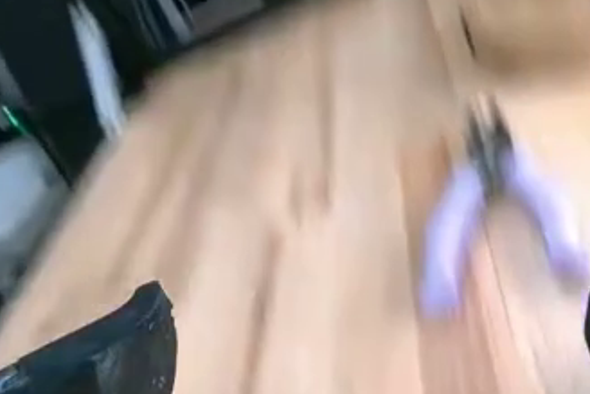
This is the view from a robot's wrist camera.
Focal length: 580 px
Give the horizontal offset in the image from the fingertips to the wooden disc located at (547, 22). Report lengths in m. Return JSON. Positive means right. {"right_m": 0.110}
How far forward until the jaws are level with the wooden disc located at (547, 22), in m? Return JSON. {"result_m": 0.249}
